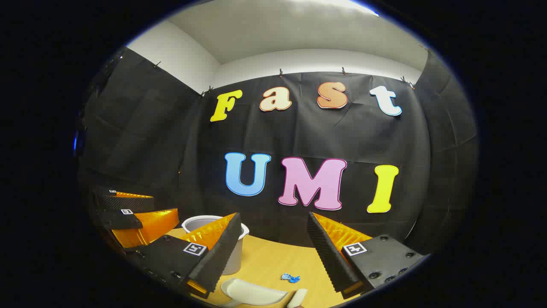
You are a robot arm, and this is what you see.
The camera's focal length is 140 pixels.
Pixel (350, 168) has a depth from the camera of 773 millimeters.
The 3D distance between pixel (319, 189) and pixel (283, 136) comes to 501 millimeters.
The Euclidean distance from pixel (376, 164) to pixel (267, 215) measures 853 millimeters.
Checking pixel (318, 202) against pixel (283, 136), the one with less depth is pixel (318, 202).
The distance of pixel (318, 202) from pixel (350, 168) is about 323 millimeters.
